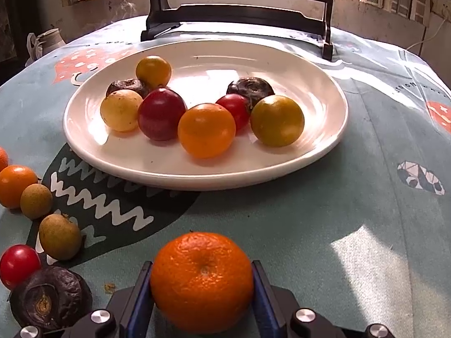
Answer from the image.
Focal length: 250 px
In standard pixel coordinates, does the dark wrinkled fruit at (54, 296) have a smaller x-coordinate than the orange at (201, 277)?
A. no B. yes
Answer:
B
If this photo were rotated 360 degrees, which side would the red tomato at (20, 261) be on, left or right?
A. right B. left
Answer:
B
After a horizontal flip of the picture, would the red tomato at (20, 261) sit further to the left or right than the orange at (201, 277)?
A. left B. right
Answer:
B
Would a gripper entering from the left border of the photo reach the dark wrinkled fruit at (54, 296) sooner than one entering from the right border?
A. no B. yes
Answer:
B
